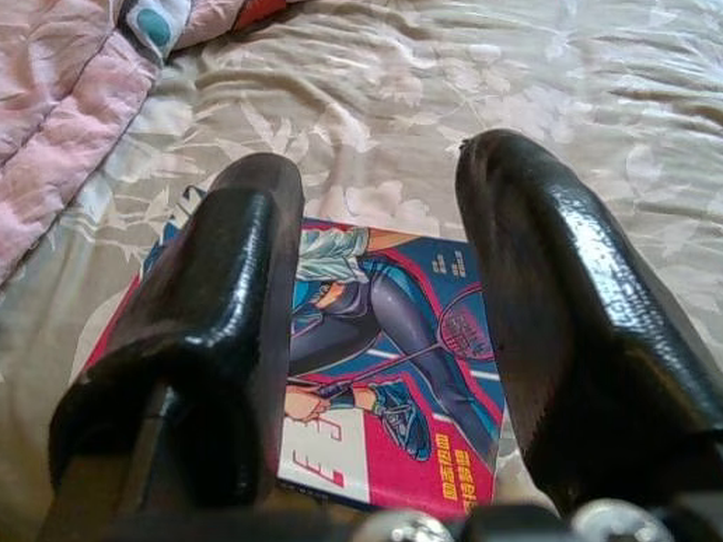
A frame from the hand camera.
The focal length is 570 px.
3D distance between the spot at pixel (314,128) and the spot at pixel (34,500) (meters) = 0.279
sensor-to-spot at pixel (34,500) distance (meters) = 0.285
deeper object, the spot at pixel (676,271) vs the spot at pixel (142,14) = spot at pixel (142,14)
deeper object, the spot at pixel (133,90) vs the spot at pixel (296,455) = spot at pixel (133,90)
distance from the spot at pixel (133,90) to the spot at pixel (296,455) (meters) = 0.295
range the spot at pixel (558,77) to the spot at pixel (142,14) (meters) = 0.325
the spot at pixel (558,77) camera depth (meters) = 0.438
